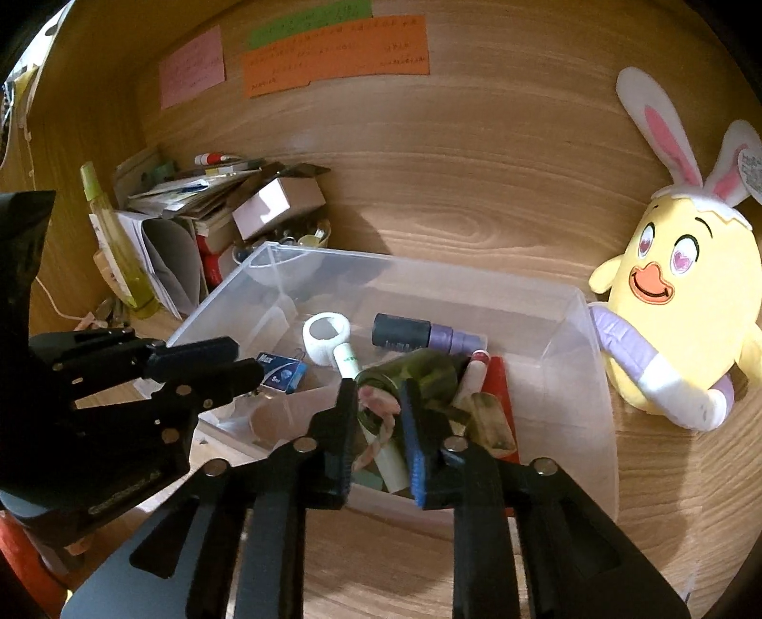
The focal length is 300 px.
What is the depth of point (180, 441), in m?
0.078
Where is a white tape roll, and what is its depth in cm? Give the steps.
Pixel: (326, 329)
Endpoints: (326, 312), (326, 365)
Apparent span = 365 - 312 = 53 px
Physical span: about 4.3 cm
Depth = focal length * physical span / apparent span = 300 * 4.3 / 53 = 24.3 cm
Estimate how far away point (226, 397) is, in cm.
12.0
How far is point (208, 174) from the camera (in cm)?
27.3
